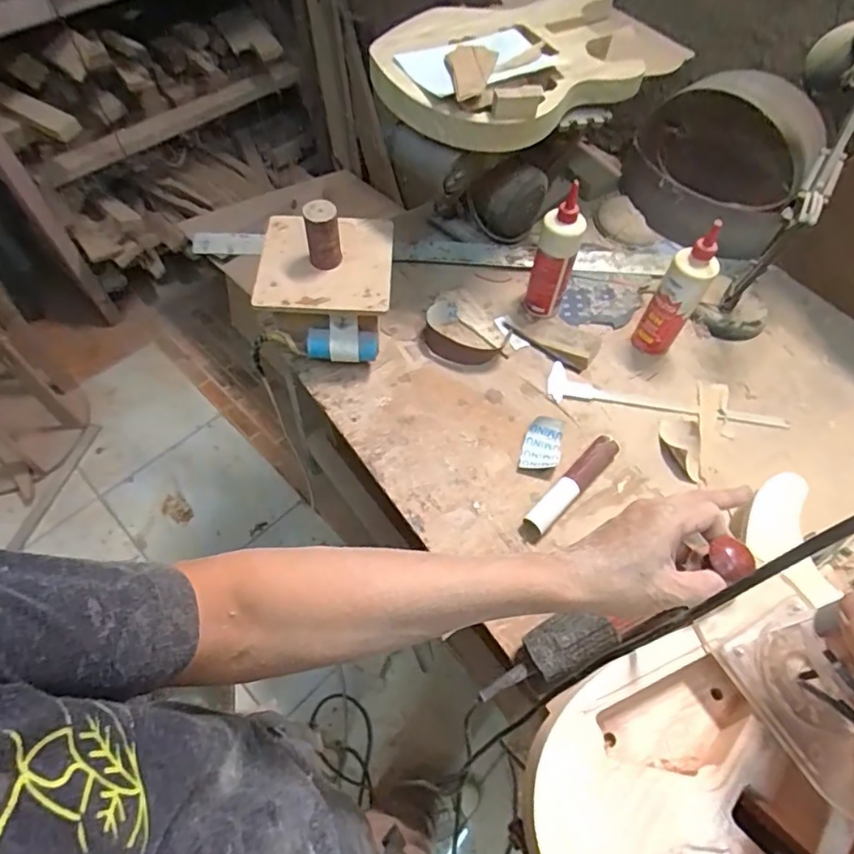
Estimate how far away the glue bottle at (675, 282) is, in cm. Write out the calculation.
Endpoints: (721, 222), (637, 350)
True size ≈ 24.6 cm
Size in the image = √((721 − 637)² + (350 − 222)²) = 153 px
Focal length ≈ 540 px
Distance from the camera = focal length × true size ÷ size in the image = 540 × 24.6 ÷ 153 = 86.8 cm
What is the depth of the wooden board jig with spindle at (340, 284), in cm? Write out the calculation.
Endpoints: (258, 263), (392, 262)
True size ≈ 20.2 cm
Size in the image = √((392 − 258)² + (263 − 262)²) = 134 px
Distance from the camera = focal length × true size ÷ size in the image = 540 × 20.2 ÷ 134 = 81.4 cm
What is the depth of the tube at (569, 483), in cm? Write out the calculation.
Endpoints: (614, 439), (522, 538)
True size ≈ 19.7 cm
Size in the image = √((614 − 522)² + (538 − 439)²) = 135 px
Distance from the camera = focal length × true size ÷ size in the image = 540 × 19.7 ÷ 135 = 78.8 cm
